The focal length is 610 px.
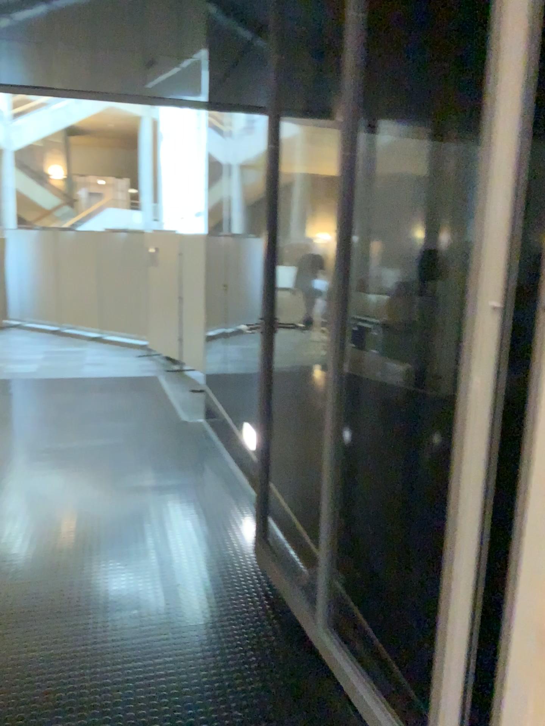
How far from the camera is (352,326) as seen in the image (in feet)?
5.80

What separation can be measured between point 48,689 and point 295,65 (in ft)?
7.62

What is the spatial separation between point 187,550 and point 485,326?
6.88ft

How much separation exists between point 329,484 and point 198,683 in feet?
2.54

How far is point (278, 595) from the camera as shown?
2463 mm

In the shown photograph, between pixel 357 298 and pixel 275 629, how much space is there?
1312 mm

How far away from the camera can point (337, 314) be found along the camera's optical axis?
183 cm

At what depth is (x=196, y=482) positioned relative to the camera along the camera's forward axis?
3.88 meters

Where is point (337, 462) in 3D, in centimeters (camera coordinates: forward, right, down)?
(192, 20, 32)

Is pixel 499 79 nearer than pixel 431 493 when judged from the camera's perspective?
Yes

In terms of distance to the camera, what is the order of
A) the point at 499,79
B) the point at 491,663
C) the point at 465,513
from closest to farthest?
the point at 499,79 → the point at 465,513 → the point at 491,663

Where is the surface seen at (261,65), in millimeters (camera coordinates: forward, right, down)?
(3691, -76, -1795)

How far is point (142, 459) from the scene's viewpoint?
13.9 ft

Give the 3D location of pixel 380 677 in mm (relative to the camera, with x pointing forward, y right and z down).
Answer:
(1807, 317, 942)

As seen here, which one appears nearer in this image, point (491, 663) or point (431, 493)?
point (491, 663)

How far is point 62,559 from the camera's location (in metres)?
2.81

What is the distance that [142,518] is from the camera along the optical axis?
329 centimetres

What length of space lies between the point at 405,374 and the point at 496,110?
2.57ft

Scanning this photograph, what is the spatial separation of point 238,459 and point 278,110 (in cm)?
228

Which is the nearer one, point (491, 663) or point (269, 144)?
point (491, 663)

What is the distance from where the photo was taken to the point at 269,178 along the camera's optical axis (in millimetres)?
2438

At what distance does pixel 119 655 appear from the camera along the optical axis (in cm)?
211

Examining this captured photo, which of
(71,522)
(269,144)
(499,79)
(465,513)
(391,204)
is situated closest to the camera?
(499,79)
